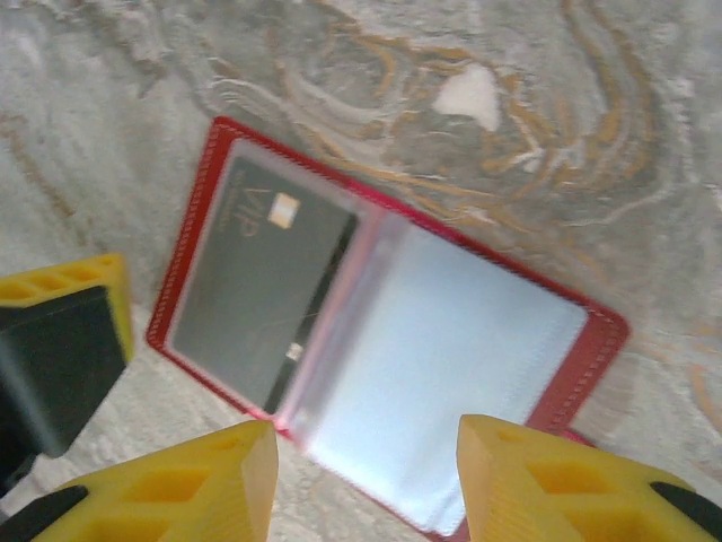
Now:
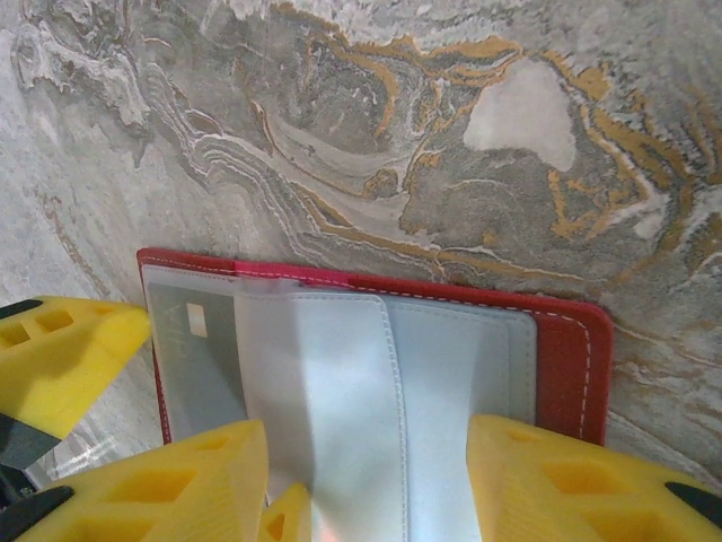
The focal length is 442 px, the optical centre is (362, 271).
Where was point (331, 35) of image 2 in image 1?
[350, 25]
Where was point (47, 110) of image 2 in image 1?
[34, 33]
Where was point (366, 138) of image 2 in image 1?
[366, 98]
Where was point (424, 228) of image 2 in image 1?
[399, 161]
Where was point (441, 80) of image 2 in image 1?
[423, 68]
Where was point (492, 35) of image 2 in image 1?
[458, 46]
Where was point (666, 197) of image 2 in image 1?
[542, 150]
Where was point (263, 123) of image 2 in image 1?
[282, 77]
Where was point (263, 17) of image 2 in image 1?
[297, 2]
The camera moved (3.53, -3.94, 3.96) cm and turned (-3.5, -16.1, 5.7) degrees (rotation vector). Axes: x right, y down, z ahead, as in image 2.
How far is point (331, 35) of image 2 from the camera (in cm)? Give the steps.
Match in image 1: (350, 25)
Lens distortion: small
Corrected for the turn = (350, 25) rotated by (3.5, 16.1, -5.7) degrees = (451, -22)
Parallax in x = 451 − 331 = 120 px
Pixels from centre = 451 − 362 = 89 px
Depth = (focal length × move right − pixels from centre × move ahead) / parallax = (442 × 3.53 − 89 × 3.96) / 120 = (1560.26 − 352.44) / 120 = 1207.82 / 120 = 10.1 cm
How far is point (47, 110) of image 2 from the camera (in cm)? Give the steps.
Match in image 1: (34, 33)
Lens distortion: small
Corrected for the turn = (34, 33) rotated by (3.5, 16.1, -5.7) degrees = (171, 61)
Parallax in x = 171 − 47 = 124 px
Pixels from centre = 171 − 362 = -191 px
Depth = (focal length × move right − pixels from centre × move ahead) / parallax = (442 × 3.53 − (-191) × 3.96) / 124 = (1560.26 − (-756.36)) / 124 = 2316.62 / 124 = 18.7 cm
